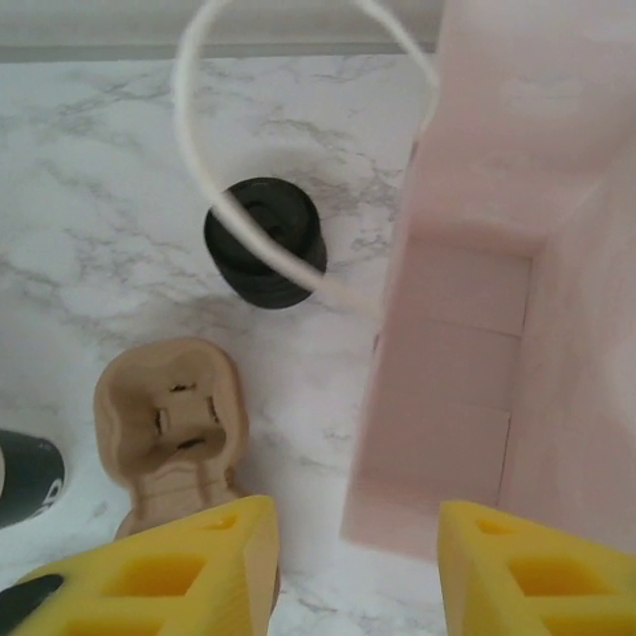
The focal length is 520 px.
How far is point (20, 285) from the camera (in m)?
0.469
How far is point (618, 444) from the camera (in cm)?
22.5
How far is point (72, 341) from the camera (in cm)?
45.4
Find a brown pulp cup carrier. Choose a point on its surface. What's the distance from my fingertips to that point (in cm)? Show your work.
Where the fingertips would meet: pixel (358, 523), depth ≈ 9.3 cm
Brown pulp cup carrier: pixel (167, 403), depth ≈ 41.3 cm
Ahead = object depth − fingertip depth = 41.3 − 9.3 = 32.0 cm
Right of the fingertips ≈ -14.9 cm
Down from the fingertips ≈ 2.8 cm
Distance = √(ahead² + right² + down²) = √(32.0² + (-14.9)² + 2.8²) = 35.4 cm
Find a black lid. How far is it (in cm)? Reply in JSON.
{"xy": [277, 204], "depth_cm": 39.1}
